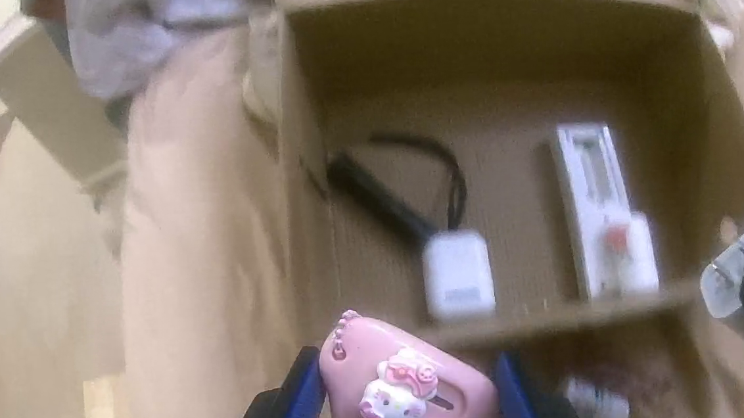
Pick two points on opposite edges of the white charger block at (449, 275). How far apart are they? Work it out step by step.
Physical span ≈ 4.2 cm
Opposite edges: (425, 279), (490, 270)
Span in pixels = sqrt((490 - 425)^2 + (279 - 270)^2) = 66 px
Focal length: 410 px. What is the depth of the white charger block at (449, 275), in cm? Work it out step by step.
Distance from the camera = focal length * physical span / span in pixels = 410 * 4.2 / 66 = 26.1 cm
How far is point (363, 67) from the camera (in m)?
0.253
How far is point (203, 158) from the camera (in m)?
0.323
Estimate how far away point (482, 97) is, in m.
0.290
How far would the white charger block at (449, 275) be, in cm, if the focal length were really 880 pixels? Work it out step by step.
Distance from the camera = focal length * physical span / span in pixels = 880 * 4.2 / 66 = 56.0 cm
